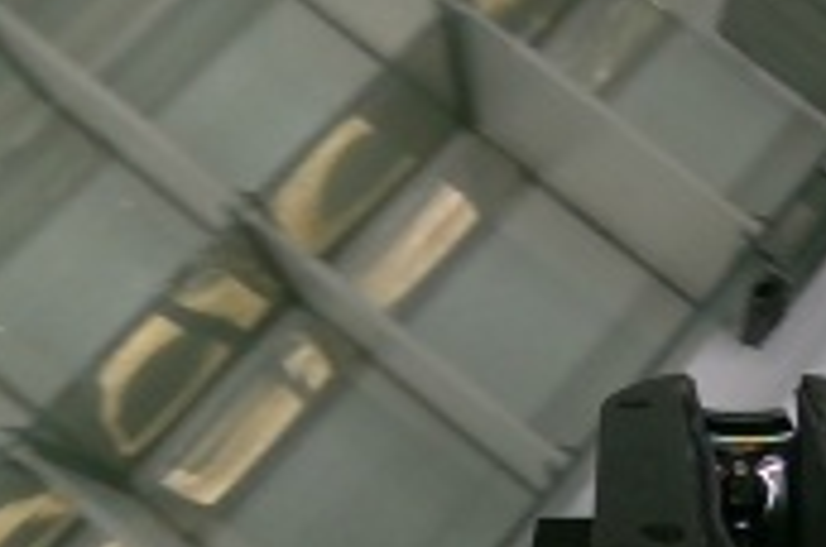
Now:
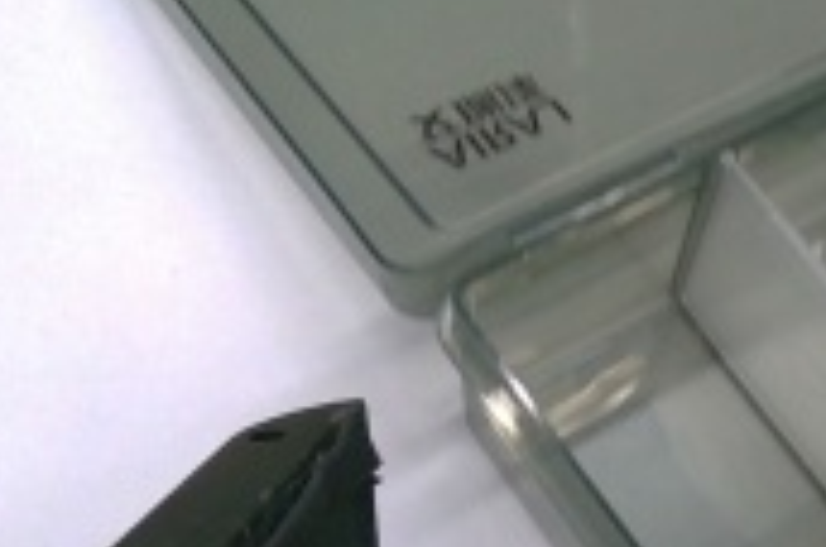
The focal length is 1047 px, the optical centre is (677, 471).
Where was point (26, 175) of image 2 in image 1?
out of view
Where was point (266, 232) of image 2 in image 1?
out of view
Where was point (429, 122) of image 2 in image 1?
out of view
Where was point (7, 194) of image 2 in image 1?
out of view
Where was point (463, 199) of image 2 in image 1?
out of view
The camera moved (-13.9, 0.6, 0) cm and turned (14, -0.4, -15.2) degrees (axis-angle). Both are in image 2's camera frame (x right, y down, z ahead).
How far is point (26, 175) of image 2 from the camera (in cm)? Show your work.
Match in image 1: out of view, so can't triangulate
Estimated depth ≈ 18.5 cm
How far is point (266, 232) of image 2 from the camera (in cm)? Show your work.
Match in image 1: out of view, so can't triangulate
Estimated depth ≈ 18.9 cm
